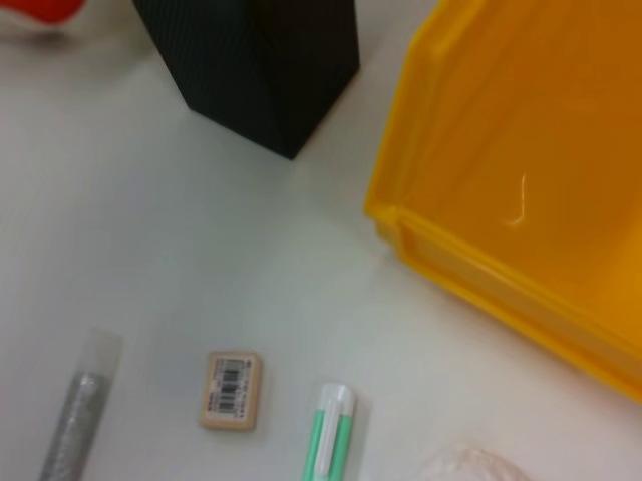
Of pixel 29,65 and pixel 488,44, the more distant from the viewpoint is pixel 29,65.
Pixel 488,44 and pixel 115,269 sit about 20.2 cm from each other.
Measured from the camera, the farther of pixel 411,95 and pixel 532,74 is pixel 532,74.
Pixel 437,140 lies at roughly 24.6 cm from the camera.
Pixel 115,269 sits 30.5 cm from the camera.
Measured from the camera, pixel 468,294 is 24.9 cm away.
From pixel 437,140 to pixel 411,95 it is 3.7 cm.
